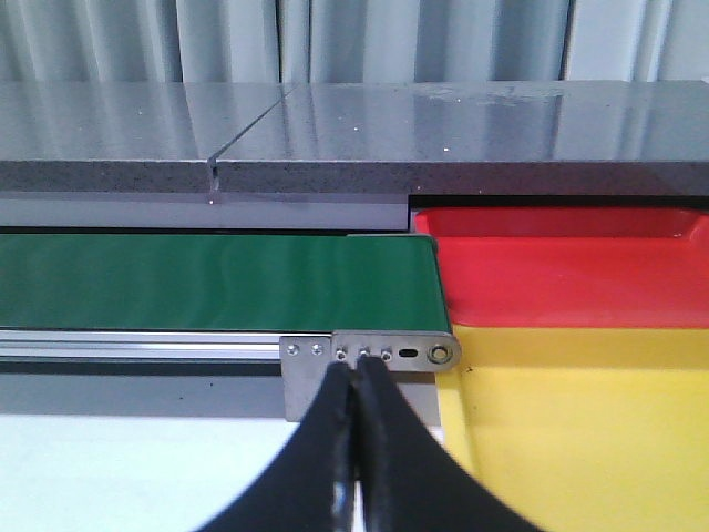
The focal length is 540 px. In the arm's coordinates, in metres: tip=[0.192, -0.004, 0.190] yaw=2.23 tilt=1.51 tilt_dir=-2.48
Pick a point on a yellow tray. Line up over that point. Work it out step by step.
Yellow tray: at (579, 423)
Spot straight below the gripper: below the picture
Error right in the picture: about 0.134 m
Error up in the picture: about 0.190 m
Picture right, in the arm's axes = (cos(yaw), sin(yaw)) = (cos(2.23), sin(2.23)) = (-0.612, 0.790)
Picture up, in the arm's axes = (-sin(yaw), cos(yaw)) = (-0.790, -0.612)
Move = error right * picture right + error up * picture up = 0.134 * (-0.612, 0.790) + 0.190 * (-0.790, -0.612) = (-0.232, -0.010) m
Target = tip + move = (0.192, -0.004) + (-0.232, -0.010) = (-0.040, -0.014) m
Distance to move = sqrt((-0.232)^2 + (-0.010)^2) = 0.232 m
Already lined up (within 0.02 m)? 0.232 >= 0.02, so no
